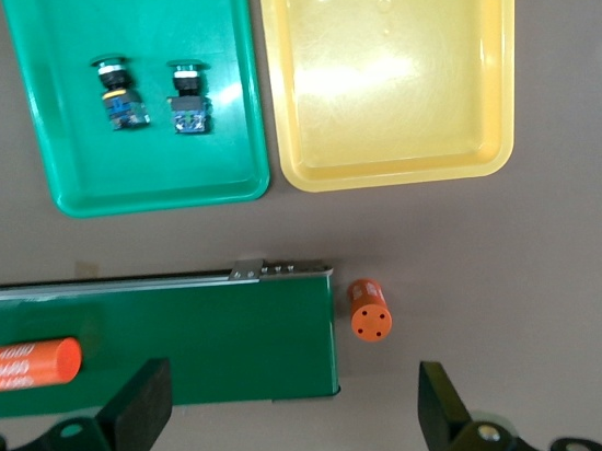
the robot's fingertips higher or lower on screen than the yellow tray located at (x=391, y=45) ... Lower.
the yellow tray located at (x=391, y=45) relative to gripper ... Right by 0.086 meters, then up by 0.215 meters, then forward by 0.337 meters.
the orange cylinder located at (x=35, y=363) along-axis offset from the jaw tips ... 0.273 meters.
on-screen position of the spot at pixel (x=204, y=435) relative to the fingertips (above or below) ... Below.
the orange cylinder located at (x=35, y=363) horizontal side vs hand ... Left.
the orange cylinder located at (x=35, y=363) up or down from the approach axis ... Down.
